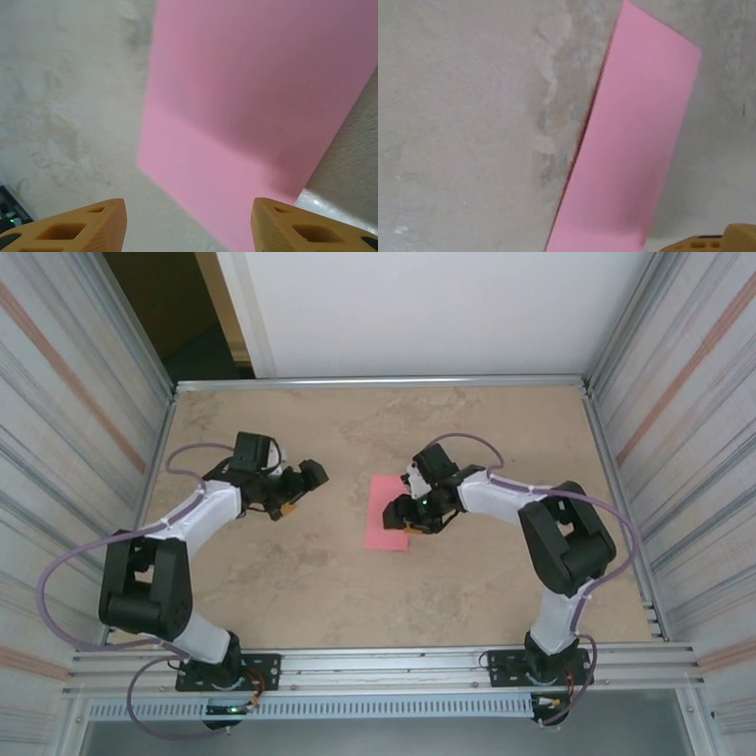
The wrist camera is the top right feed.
Prompt: does the paper at (628, 151) fall within 3 inches of gripper tips
Return a boolean.
Response: false

